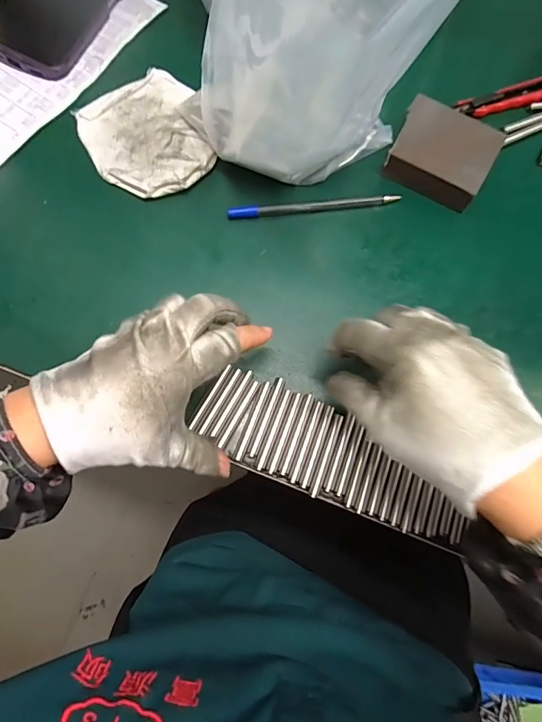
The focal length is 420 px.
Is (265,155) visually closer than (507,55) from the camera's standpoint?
Yes

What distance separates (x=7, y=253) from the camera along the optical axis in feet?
1.079

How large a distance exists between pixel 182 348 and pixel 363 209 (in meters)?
0.204

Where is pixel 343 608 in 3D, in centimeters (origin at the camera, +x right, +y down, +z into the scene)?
(6.6, 22.7, 38.3)

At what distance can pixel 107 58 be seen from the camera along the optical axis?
1.257 feet

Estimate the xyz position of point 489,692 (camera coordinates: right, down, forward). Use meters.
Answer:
(0.434, 0.657, 0.829)

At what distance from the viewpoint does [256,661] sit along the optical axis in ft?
0.853

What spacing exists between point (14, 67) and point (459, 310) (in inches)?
17.14

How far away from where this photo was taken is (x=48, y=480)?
24.2 centimetres

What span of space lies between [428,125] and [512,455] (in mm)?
285

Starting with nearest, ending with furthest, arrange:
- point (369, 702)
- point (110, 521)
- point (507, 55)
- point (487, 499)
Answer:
point (487, 499)
point (369, 702)
point (507, 55)
point (110, 521)

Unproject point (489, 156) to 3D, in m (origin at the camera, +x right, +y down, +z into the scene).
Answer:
(0.178, -0.167, 0.341)

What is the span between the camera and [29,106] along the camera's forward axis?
1.200 ft

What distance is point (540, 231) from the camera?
1.146 ft

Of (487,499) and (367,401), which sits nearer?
(487,499)

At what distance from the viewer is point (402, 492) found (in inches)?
10.99

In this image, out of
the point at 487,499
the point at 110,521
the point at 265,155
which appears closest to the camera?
the point at 487,499

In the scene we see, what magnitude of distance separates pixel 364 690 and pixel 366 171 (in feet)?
1.274

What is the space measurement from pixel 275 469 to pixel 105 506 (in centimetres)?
87.3

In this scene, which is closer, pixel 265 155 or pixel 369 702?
pixel 369 702

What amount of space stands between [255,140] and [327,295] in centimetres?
12.8

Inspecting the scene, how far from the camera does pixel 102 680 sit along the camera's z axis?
221mm

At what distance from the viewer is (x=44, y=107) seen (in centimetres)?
36.7
